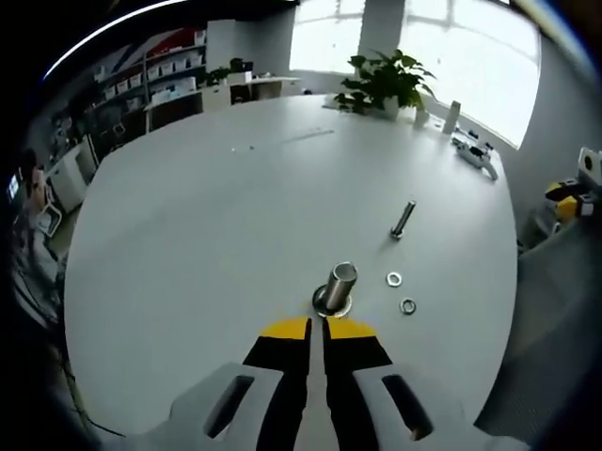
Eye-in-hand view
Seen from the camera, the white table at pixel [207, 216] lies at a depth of 25.6 centimeters.
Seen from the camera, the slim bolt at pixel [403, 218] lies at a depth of 22.9 centimeters.
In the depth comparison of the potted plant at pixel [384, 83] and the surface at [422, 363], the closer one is the surface at [422, 363].
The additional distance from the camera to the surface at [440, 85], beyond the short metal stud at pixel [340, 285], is 137.7 centimeters.
